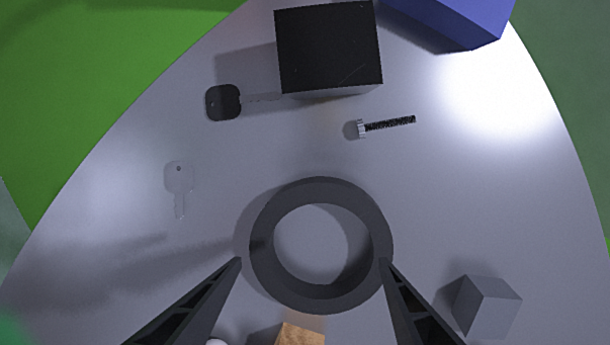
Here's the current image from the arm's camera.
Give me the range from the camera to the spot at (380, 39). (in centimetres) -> Its depth is about 22.5 cm.
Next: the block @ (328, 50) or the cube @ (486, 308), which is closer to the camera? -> The block.
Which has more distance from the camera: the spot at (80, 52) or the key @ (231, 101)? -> The spot at (80, 52), by depth.
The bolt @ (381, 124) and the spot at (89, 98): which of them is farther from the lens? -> Farther: the spot at (89, 98)
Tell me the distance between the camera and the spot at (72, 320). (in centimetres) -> It's roughly 29.4 cm from the lens.
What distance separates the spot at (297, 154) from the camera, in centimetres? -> 24.4 cm or so.
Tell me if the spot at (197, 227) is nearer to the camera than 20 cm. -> no
